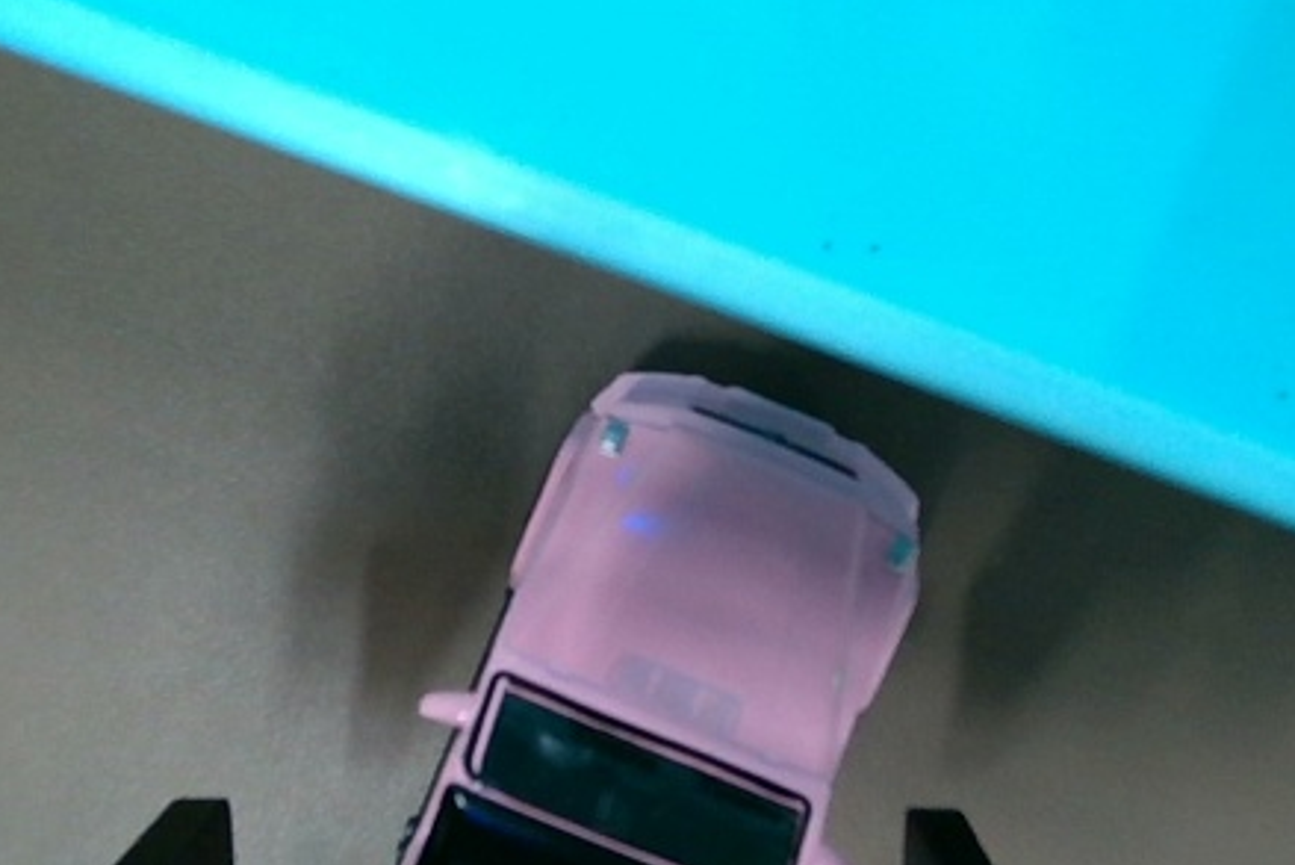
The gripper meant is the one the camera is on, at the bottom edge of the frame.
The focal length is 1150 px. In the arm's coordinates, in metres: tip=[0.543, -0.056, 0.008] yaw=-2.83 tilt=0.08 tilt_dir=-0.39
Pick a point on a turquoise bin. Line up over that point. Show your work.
Turquoise bin: pixel (1101, 69)
Where the gripper would land: (578, 830)
Offset right in the image ≈ 0.076 m
Offset up in the image ≈ 0.107 m
Image right, in the arm's axes = (cos(yaw), sin(yaw)) = (cos(-2.83), sin(-2.83)) = (-0.952, -0.307)
Image up, in the arm's axes = (-sin(yaw), cos(yaw)) = (0.307, -0.952)
Move = offset right × image right + offset up × image up = 0.076 × (-0.952, -0.307) + 0.107 × (0.307, -0.952) = (-0.040, -0.125) m
Target = tip + move = (0.543, -0.056) + (-0.040, -0.125) = (0.503, -0.181) m
Length of the move = √((-0.040)² + (-0.125)²) = 0.131 m
Lined up to begin with (within 0.02 m)? 0.131 ≥ 0.02, so no
